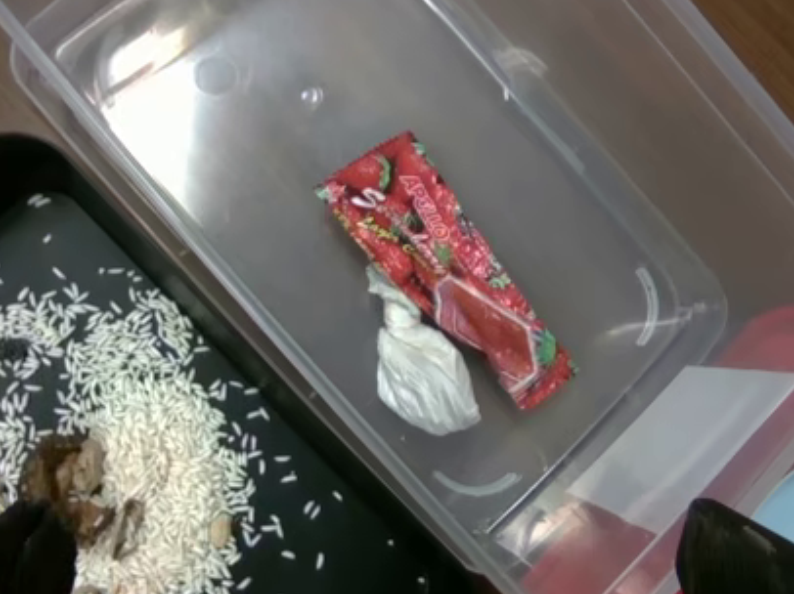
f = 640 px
**Question:** From the image, estimate how long the red wrapper really is. Report lengths in mm.
**Answer:** I'd put the red wrapper at 134mm.

**Question:** Camera distance of the red wrapper, in mm?
**Answer:** About 280mm from the camera.

